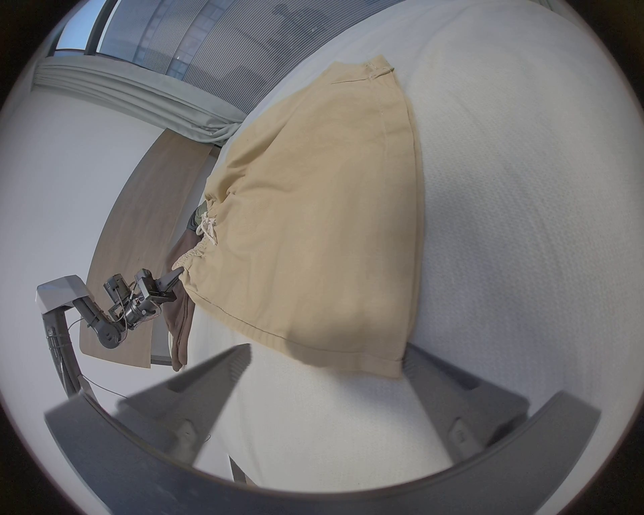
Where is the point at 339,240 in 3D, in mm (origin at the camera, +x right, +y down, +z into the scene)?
(12, -11, 115)

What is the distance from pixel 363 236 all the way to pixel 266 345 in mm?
122

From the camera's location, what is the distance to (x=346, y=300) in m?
0.10

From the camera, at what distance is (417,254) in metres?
0.08

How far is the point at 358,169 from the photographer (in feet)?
0.39

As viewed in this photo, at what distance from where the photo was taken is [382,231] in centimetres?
9.5

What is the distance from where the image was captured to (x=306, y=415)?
93 millimetres

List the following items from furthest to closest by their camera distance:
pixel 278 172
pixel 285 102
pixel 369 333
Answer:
1. pixel 285 102
2. pixel 278 172
3. pixel 369 333

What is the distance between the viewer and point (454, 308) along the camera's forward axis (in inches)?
2.41

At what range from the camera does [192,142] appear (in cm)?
90.7

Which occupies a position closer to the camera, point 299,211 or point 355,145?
point 355,145

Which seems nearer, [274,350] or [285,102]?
[274,350]

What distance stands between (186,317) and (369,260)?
0.48 m

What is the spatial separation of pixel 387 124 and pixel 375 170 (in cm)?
4.5

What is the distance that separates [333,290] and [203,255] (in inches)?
14.02

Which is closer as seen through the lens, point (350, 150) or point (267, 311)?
point (350, 150)

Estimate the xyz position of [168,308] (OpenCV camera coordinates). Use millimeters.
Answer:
(-477, 158, 425)

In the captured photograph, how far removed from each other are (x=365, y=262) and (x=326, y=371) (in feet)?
0.23

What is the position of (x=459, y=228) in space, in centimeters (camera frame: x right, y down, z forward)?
(6.4, -1.4, 6.7)

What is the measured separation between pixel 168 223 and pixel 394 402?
1.16 meters

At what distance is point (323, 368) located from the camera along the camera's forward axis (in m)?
0.10

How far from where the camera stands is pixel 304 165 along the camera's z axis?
158 mm

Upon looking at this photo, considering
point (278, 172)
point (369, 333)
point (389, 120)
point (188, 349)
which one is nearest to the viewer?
point (369, 333)
